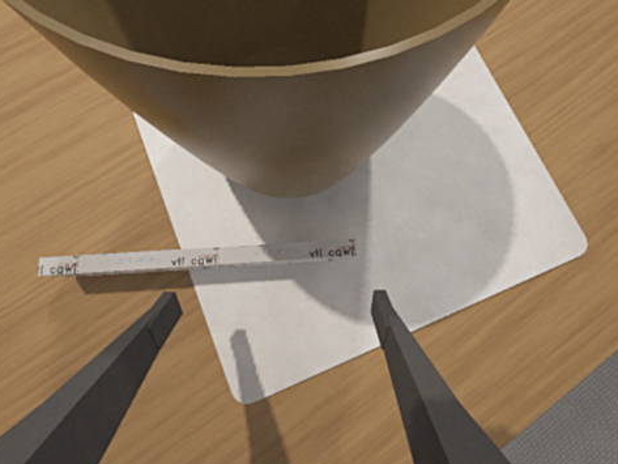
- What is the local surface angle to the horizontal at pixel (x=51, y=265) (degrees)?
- 0 degrees
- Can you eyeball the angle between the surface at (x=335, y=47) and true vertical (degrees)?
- 14 degrees
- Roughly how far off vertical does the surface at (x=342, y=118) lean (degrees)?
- 5 degrees
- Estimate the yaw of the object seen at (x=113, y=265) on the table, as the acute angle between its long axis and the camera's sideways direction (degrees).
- 4 degrees
